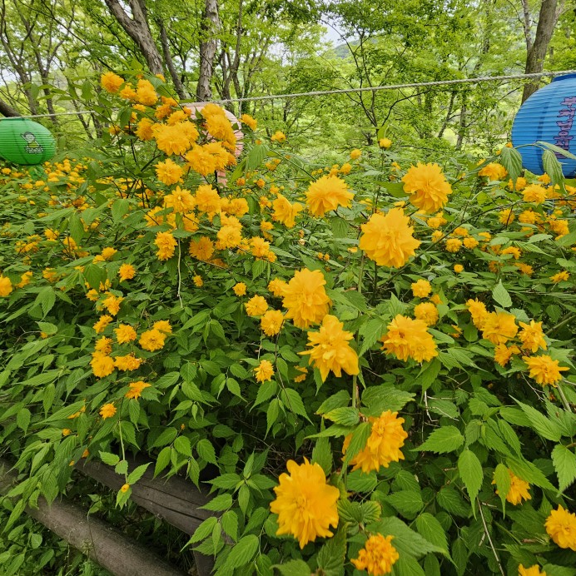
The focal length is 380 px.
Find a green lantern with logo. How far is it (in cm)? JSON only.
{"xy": [22, 141], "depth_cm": 133.7}
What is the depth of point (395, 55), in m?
1.957
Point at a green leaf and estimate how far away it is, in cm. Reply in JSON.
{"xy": [404, 538], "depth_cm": 22.5}
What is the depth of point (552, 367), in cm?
29.7
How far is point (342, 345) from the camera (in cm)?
26.8
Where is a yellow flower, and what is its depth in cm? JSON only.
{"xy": [305, 503], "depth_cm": 22.5}
